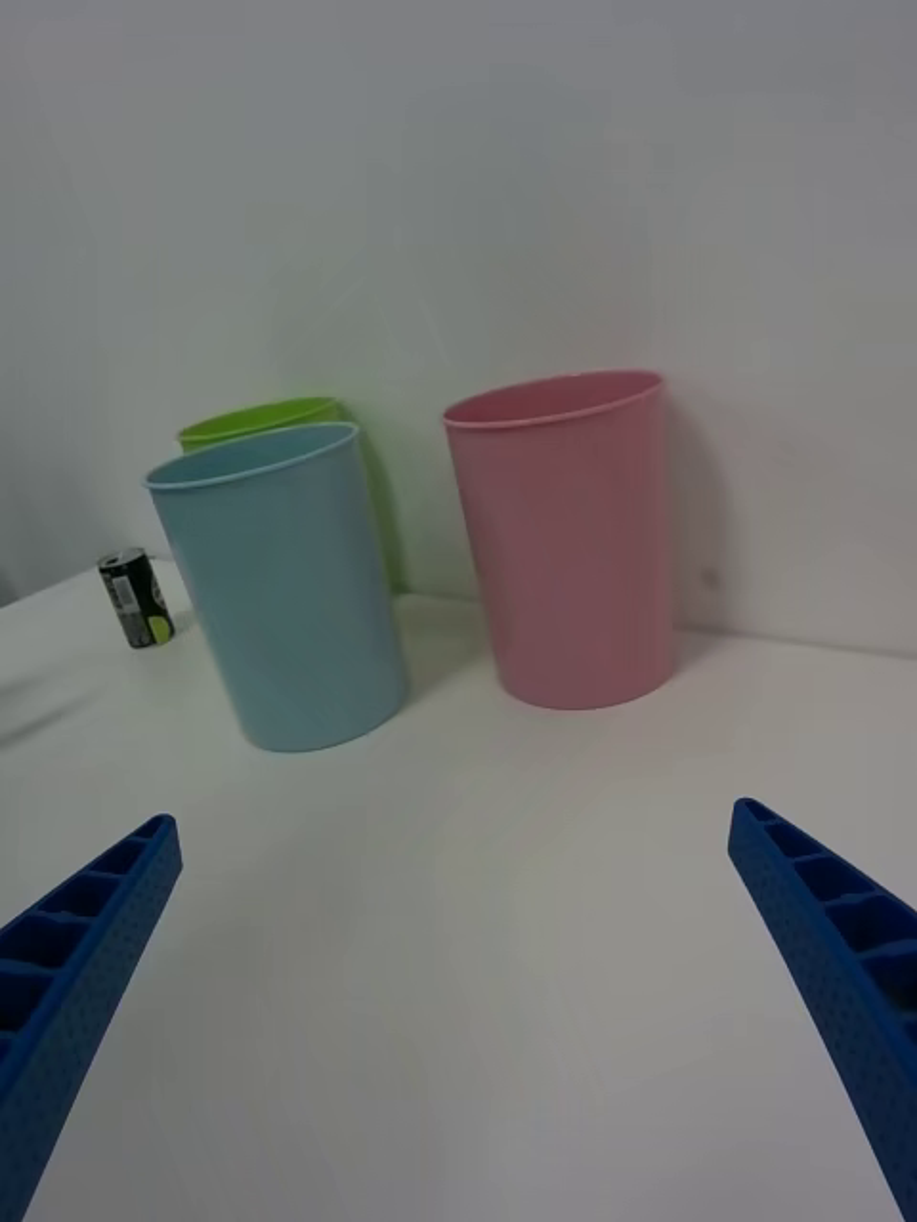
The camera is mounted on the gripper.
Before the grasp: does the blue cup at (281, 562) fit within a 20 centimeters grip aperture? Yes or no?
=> yes
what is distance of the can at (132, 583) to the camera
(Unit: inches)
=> 30.8
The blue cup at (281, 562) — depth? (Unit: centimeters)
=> 50.6
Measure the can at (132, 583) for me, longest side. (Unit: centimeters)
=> 10.6
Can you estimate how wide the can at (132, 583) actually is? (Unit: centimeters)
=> 4.9
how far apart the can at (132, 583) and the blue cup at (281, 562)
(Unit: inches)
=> 13.8
